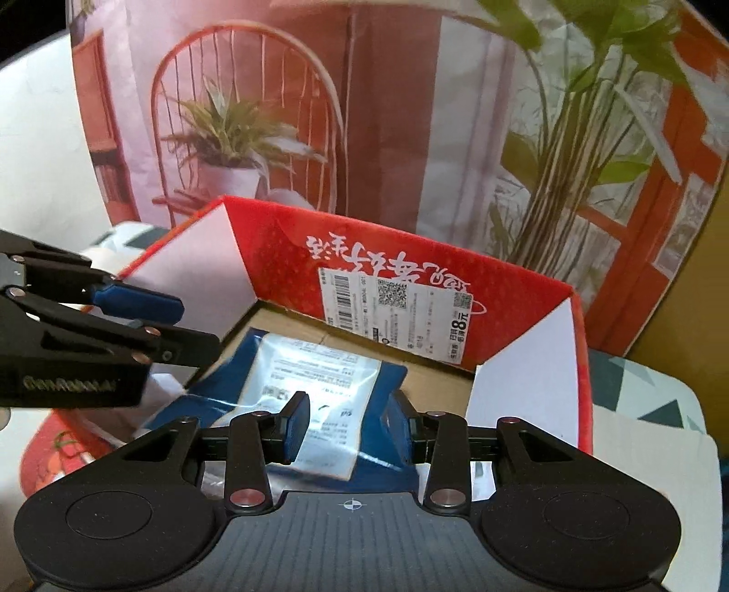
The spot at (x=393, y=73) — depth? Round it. Approx. 33 cm.
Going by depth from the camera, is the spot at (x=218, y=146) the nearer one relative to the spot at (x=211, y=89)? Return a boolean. False
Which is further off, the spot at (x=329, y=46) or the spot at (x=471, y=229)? The spot at (x=471, y=229).
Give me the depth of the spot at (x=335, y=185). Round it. Approx. 48 cm.
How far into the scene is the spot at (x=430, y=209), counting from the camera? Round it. Approx. 45 cm.
